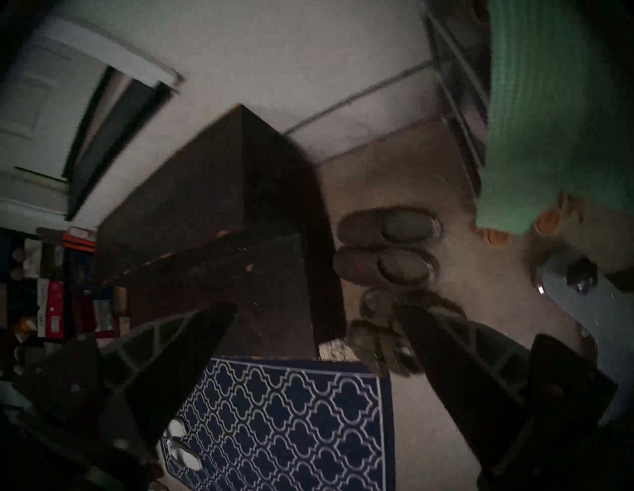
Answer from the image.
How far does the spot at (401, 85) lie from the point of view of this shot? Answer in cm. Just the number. 49.7
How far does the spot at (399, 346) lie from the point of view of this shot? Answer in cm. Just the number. 53.8
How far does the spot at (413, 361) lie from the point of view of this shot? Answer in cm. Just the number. 53.3
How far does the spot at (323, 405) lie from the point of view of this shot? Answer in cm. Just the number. 63.7
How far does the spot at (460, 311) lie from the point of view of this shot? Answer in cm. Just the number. 52.7
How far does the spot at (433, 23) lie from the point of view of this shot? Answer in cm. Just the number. 28.0
